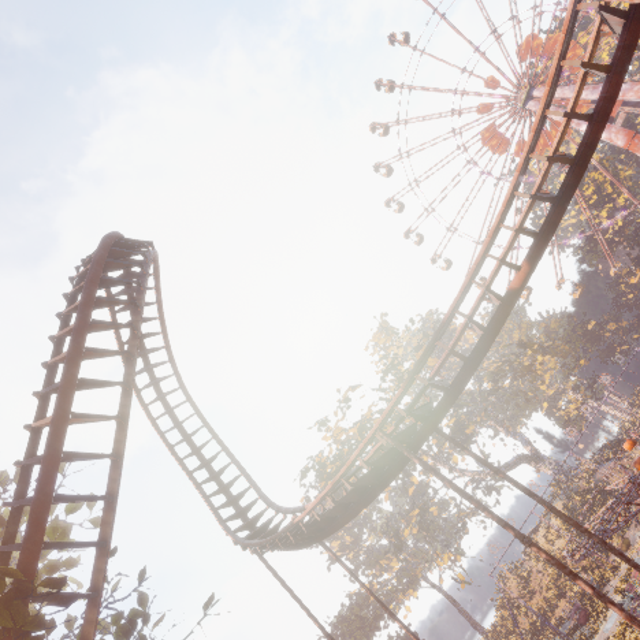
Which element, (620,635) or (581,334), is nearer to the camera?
(620,635)

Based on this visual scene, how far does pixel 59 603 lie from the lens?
307 inches

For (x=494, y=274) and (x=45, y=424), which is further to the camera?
(x=494, y=274)

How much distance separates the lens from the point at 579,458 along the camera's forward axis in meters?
37.6

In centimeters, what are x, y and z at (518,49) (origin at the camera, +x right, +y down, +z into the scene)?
(2195, -2975, 4934)

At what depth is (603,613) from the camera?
25741 mm

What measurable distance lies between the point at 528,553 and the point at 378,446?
40.6 meters

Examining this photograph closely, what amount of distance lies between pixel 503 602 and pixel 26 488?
50.0 m

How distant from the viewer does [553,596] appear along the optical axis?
3988 centimetres

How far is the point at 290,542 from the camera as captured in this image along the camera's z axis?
14.9 metres

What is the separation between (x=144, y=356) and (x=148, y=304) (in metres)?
2.97

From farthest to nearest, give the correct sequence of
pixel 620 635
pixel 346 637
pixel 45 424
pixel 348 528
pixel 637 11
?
pixel 348 528
pixel 346 637
pixel 620 635
pixel 45 424
pixel 637 11

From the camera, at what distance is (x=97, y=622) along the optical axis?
8.67 meters

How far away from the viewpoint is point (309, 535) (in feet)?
47.2

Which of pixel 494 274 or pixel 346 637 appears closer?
pixel 494 274

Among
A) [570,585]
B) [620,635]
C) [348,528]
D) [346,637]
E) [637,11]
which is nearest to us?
[637,11]

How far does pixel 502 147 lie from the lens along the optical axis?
5398cm

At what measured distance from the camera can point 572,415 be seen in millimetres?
74388

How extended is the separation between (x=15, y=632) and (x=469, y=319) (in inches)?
438

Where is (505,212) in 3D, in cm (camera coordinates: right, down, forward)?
(428, -247, 1024)

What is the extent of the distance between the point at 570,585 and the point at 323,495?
37.1 metres

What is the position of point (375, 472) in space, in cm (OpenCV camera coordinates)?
(164, 454, 1289)

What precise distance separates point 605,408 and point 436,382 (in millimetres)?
73984
